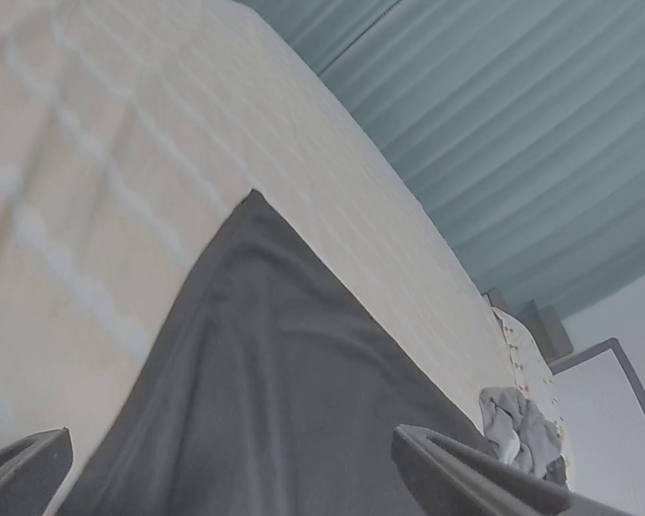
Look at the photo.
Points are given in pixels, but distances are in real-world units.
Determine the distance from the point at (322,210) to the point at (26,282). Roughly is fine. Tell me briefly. 37 cm
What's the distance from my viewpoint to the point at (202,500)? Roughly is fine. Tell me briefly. Roughly 14 cm.
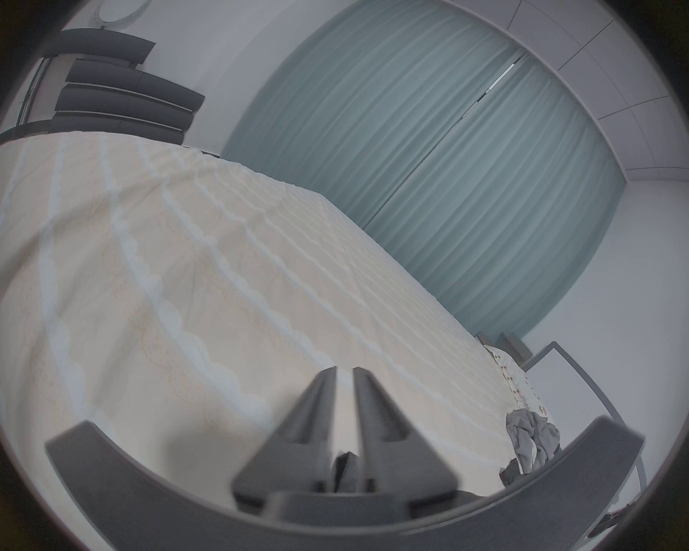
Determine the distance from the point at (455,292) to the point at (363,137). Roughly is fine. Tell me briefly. 139 cm
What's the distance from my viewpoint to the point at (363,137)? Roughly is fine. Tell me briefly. Roughly 121 cm.
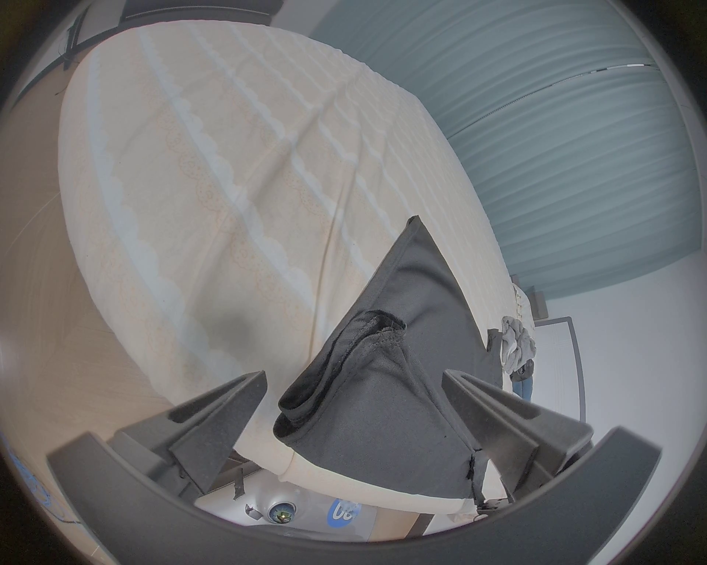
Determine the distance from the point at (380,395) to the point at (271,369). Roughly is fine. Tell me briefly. 10 cm
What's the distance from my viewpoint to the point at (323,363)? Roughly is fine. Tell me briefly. Roughly 13 cm.
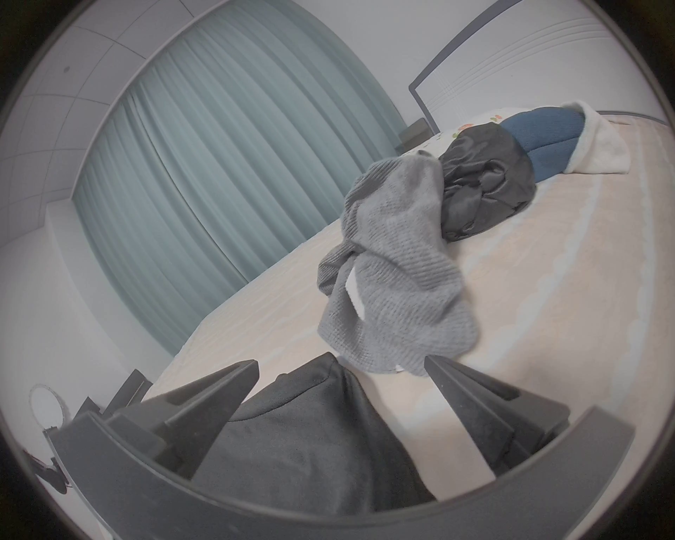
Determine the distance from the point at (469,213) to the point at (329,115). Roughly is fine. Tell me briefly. 142 cm
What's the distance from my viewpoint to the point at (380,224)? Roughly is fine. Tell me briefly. Roughly 13 cm.
